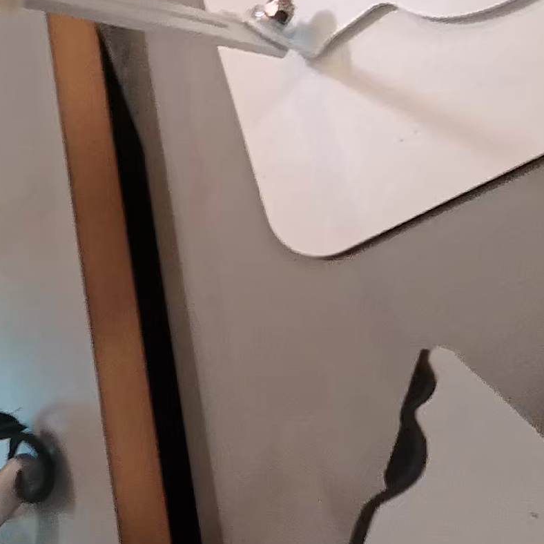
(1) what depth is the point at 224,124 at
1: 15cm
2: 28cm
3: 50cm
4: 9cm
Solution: 2: 28cm
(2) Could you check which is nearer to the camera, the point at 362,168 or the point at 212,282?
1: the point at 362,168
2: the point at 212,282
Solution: 1: the point at 362,168
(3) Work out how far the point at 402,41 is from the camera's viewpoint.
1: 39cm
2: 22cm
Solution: 2: 22cm
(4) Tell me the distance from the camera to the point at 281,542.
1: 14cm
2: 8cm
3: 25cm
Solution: 3: 25cm
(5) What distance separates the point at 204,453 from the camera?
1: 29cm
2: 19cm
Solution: 1: 29cm
